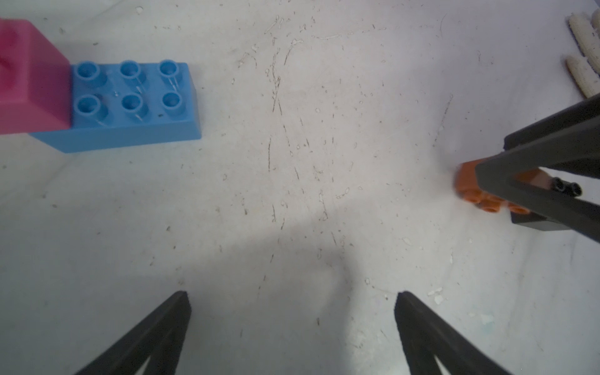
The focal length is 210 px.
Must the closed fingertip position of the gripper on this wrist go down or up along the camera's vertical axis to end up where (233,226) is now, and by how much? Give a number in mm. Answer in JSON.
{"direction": "up", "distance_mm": 30}

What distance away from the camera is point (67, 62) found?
0.298ft

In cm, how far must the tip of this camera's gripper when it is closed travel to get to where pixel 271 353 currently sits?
2.9

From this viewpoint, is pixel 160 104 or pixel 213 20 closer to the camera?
pixel 160 104

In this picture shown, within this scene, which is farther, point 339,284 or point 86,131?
point 339,284

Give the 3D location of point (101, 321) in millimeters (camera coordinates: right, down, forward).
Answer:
(-83, 55, 91)

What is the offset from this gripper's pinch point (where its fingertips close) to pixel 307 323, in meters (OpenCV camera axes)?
(0.006, 0.016, 0.013)

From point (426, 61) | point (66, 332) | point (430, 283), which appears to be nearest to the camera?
point (66, 332)

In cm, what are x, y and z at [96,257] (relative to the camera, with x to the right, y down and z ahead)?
(-9.0, 3.1, 9.6)

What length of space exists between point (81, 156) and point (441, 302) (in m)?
0.21

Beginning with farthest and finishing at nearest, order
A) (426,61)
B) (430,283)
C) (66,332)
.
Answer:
1. (426,61)
2. (430,283)
3. (66,332)

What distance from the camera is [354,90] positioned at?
0.498 feet

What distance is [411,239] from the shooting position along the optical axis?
133mm

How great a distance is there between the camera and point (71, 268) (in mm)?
93

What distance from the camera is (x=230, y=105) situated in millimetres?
128

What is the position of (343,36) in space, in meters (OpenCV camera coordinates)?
(0.038, -0.107, 0.162)

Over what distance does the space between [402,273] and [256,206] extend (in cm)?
9.5

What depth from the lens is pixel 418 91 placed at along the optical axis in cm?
16.6

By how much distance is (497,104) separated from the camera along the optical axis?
184 millimetres

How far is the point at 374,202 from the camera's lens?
133mm

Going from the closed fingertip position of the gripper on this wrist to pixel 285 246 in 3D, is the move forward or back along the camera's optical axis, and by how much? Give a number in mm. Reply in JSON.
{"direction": "forward", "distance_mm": 20}

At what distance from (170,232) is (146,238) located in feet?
0.04

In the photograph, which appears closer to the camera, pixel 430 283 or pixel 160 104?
pixel 160 104

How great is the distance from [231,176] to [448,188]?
5.82 inches

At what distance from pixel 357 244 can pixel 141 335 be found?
104 mm

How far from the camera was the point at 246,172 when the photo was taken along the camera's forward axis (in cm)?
12.0

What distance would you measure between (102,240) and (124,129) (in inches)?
1.94
